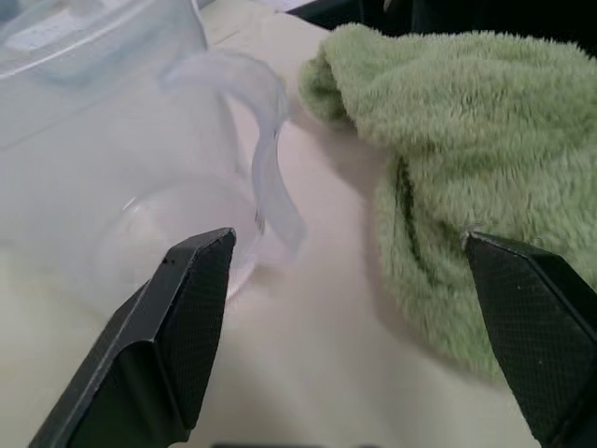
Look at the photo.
[request] How far does the camera sit from point column 304, row 402? (Unit: inches) Digits only.
[reply] 4.8
[request] point column 283, row 275 or point column 253, row 421 nearer to camera
[reply] point column 253, row 421
[request] How far is the green towel at column 466, row 159 located from point column 356, row 289? (Unit: inches) Digits only.
[reply] 2.5
